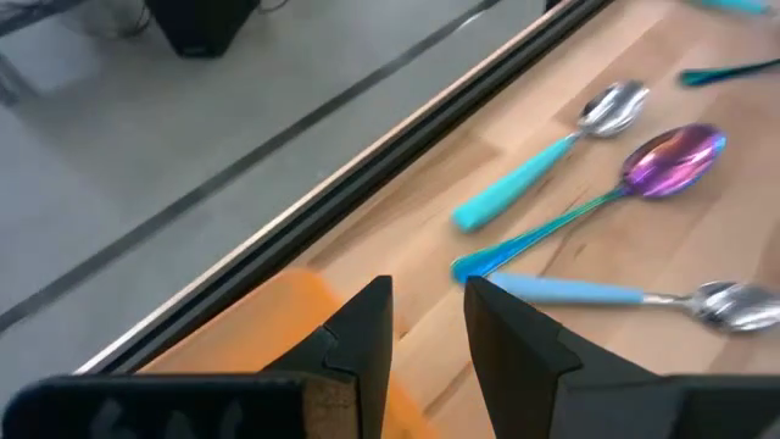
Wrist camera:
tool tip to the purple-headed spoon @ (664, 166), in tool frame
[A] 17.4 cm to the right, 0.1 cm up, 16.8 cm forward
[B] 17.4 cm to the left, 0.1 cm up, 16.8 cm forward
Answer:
[A]
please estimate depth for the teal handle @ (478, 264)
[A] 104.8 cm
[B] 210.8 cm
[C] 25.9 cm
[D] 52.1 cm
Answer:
[C]
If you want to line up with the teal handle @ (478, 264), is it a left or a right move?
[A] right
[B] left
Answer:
[A]
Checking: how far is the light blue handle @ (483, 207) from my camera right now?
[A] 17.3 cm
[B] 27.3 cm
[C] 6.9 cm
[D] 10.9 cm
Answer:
[B]
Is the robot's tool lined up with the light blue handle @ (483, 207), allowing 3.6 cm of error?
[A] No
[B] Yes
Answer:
[A]
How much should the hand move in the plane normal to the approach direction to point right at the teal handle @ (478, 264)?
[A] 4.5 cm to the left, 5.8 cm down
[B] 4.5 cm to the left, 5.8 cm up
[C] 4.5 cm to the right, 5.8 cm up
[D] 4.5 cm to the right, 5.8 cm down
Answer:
[D]
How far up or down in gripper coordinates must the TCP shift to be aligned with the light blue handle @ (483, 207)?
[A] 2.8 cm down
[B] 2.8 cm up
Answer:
[A]
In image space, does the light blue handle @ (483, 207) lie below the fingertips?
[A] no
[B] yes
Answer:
[A]
